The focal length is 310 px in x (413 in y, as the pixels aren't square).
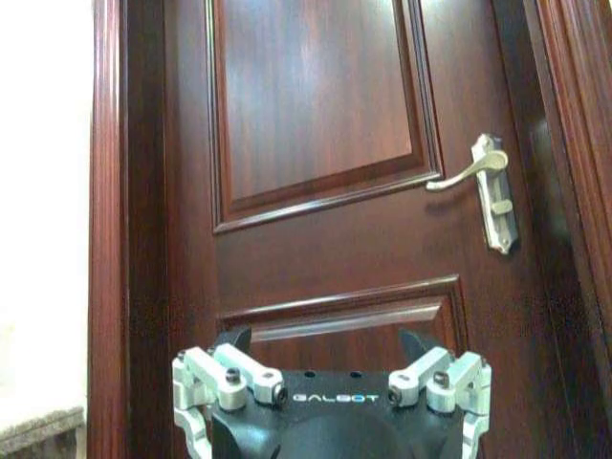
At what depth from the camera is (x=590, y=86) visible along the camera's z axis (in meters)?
0.383

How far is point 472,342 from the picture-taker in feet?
1.634

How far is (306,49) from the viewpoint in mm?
641

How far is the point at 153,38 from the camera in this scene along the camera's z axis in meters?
0.730

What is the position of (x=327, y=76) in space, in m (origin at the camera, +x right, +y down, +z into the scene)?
(0.030, -0.237, 0.623)

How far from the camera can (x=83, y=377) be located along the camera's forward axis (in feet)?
2.095

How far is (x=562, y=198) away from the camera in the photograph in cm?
40.0

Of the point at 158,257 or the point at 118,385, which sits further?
the point at 158,257

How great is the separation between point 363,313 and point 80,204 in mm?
622

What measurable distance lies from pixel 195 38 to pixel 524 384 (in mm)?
831

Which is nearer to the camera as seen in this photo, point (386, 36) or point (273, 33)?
point (386, 36)

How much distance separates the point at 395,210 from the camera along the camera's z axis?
560 mm

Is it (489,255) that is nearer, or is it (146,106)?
(489,255)

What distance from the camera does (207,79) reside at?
714 millimetres

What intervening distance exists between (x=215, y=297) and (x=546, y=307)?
0.589m

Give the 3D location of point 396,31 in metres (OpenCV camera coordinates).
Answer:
(0.157, -0.286, 0.581)

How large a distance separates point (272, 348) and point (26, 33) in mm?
829

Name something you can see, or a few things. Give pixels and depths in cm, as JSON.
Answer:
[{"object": "dark wooden door", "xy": [325, 230], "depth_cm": 60.0}]
